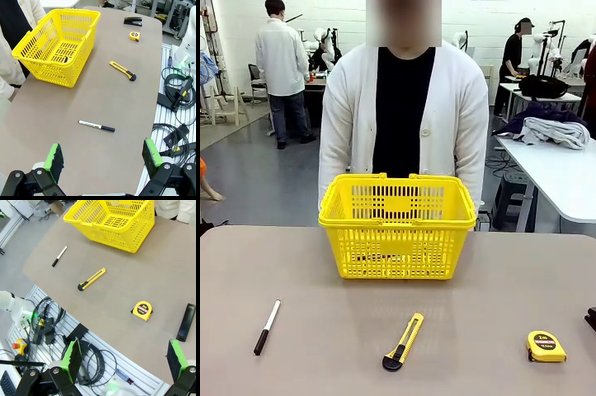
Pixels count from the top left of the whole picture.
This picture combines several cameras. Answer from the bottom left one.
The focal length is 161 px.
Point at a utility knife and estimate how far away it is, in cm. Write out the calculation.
Pixel: (91, 279)
Edge pixels: (78, 289), (104, 268)
Apparent size = √((104 − 78)² + (289 − 268)²) = 33 px
Actual size ≈ 14.6 cm
Distance = focal length × actual size ÷ apparent size = 161 × 14.6 ÷ 33 = 71.2 cm
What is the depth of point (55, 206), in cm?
209.3
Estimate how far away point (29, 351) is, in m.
0.803
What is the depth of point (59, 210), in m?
2.193
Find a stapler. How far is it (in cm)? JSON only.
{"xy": [186, 322], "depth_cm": 45.3}
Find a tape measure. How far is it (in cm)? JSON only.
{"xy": [143, 310], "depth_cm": 53.4}
